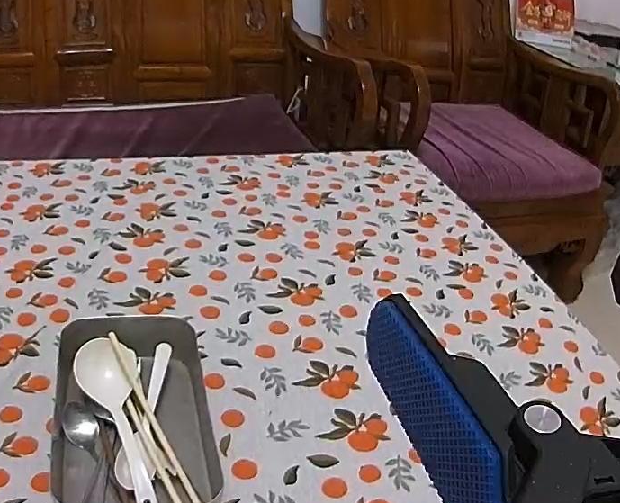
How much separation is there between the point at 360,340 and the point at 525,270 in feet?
0.99

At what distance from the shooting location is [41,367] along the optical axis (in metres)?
0.48

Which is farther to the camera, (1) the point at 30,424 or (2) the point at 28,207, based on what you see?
(2) the point at 28,207

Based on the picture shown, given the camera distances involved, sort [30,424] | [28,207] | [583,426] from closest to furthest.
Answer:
[30,424] < [583,426] < [28,207]

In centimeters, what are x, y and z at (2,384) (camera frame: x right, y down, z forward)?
(-27.6, 13.7, 45.3)

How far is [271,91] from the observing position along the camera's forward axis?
1548 mm

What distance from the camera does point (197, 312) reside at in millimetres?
599

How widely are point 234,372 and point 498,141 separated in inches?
44.67

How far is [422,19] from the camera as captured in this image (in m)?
1.64

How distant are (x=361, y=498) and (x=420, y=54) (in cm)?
151.4

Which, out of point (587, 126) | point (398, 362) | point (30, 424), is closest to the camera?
point (398, 362)

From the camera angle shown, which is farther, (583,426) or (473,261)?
(473,261)

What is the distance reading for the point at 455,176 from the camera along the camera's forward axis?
1213 millimetres

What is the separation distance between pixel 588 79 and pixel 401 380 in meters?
1.61

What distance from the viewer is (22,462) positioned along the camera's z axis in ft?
1.29

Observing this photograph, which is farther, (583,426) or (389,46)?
(389,46)

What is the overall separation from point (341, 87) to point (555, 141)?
0.80 m

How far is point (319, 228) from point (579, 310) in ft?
3.76

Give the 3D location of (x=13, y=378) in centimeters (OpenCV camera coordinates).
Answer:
(-27.0, 13.1, 46.3)

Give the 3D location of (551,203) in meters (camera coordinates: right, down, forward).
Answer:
(0.622, -0.091, 1.316)

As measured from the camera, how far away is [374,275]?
0.70m

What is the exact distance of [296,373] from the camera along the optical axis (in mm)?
545

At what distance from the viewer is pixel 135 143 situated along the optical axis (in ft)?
3.96
